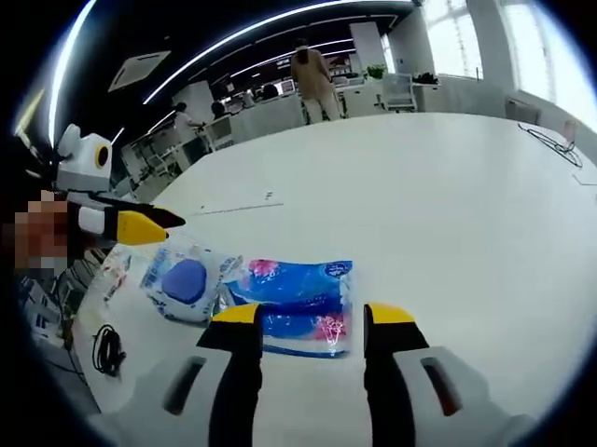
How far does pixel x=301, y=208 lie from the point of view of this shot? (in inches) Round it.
It's 13 inches away.
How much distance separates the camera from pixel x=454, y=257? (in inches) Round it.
The camera is 7 inches from pixel x=454, y=257.
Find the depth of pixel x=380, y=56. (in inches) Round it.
It's about 146 inches away.
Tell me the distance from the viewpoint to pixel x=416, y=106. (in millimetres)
2263 millimetres or so.
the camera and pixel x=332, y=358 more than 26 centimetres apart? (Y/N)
N.
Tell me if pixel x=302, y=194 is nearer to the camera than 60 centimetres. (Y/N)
Y.
